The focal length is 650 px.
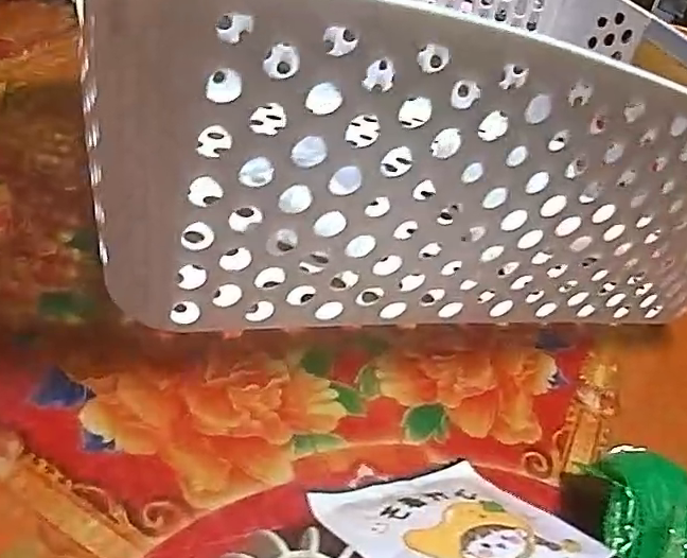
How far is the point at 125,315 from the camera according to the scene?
0.213 m

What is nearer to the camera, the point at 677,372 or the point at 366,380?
the point at 366,380

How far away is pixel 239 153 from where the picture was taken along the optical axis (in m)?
0.153

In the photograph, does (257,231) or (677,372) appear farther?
(677,372)

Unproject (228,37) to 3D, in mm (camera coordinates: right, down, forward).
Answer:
(-22, -52, 131)

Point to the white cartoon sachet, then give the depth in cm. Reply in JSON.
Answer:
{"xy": [461, 546], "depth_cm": 14.3}

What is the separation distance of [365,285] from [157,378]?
0.232 ft

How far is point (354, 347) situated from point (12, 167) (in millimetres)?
172

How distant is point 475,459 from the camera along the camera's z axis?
8.19 inches

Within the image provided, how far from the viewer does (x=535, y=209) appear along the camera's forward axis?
19.3 centimetres

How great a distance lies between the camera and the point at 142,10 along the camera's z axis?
0.122 m

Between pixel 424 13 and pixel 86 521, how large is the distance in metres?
0.150

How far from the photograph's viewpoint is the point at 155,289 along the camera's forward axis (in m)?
0.181

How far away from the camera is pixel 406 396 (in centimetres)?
22.1

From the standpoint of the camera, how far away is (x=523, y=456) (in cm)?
21.5

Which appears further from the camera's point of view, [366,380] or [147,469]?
[366,380]

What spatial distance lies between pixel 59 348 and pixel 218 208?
77mm

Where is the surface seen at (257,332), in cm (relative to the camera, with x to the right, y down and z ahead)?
(-3.0, 1.8, 22.3)
